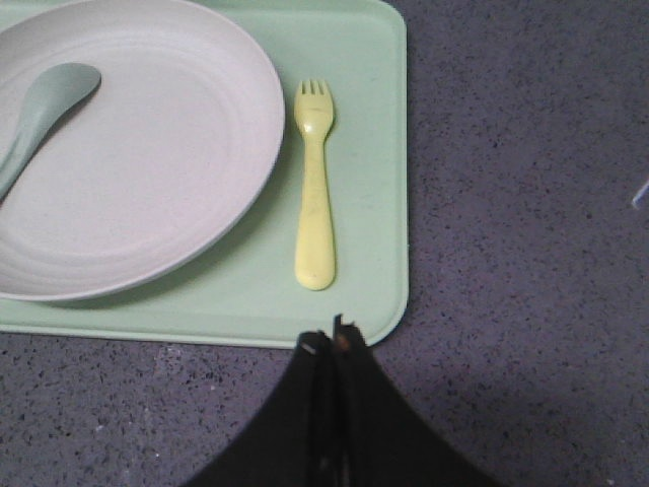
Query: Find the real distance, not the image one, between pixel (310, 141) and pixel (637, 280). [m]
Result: I'd say 0.203m.
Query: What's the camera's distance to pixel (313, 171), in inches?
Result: 12.2in from the camera.
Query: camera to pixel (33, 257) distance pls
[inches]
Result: Depth: 11.3in.
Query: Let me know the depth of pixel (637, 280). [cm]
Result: 27.5cm or so.
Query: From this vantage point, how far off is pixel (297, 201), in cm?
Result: It's 30.4cm away.
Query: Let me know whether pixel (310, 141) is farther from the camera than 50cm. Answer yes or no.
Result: no
